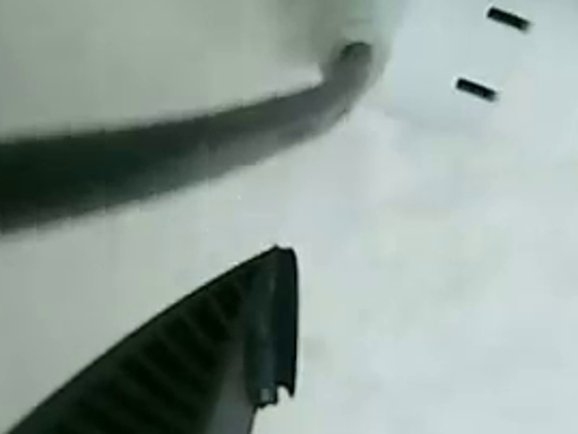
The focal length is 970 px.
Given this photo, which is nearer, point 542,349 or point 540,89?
point 540,89

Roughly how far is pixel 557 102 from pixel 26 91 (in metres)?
0.088

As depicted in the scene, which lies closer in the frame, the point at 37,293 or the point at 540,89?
the point at 540,89

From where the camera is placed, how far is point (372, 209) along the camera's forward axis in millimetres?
172

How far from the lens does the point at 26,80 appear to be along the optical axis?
0.542 feet

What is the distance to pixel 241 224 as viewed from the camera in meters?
0.174

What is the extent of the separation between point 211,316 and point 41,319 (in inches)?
2.85

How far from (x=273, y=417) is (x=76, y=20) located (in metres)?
0.083

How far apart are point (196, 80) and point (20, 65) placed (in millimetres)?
29

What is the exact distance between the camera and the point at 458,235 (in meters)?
0.174

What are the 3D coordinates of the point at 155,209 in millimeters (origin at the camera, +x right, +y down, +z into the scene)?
(-23, -1, 173)

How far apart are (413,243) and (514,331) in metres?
0.027

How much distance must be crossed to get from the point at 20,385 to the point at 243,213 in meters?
0.054

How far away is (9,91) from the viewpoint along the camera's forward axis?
166mm

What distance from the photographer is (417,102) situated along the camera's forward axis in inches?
5.92

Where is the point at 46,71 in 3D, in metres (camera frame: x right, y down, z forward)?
(-0.040, -0.024, 0.165)

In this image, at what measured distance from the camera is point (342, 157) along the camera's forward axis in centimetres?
16.9

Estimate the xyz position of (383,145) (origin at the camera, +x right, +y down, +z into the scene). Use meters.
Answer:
(0.016, -0.013, 0.168)

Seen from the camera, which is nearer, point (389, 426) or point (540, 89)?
point (540, 89)

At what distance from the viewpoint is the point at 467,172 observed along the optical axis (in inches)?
6.66

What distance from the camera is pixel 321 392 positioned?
0.613ft
